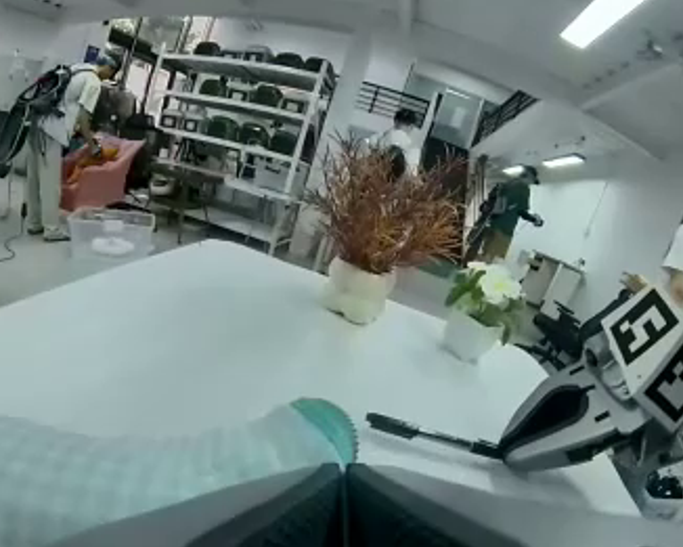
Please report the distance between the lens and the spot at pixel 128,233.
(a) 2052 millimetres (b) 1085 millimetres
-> (a)
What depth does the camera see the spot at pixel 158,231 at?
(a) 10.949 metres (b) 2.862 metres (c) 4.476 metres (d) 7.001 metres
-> (b)
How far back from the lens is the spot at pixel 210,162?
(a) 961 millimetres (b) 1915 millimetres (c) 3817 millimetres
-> (c)
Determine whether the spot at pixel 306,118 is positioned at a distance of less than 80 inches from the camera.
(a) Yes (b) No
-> (b)
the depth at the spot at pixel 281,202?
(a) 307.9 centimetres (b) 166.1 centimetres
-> (a)
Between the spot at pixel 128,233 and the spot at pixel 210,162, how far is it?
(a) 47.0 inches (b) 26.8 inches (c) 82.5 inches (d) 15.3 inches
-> (c)
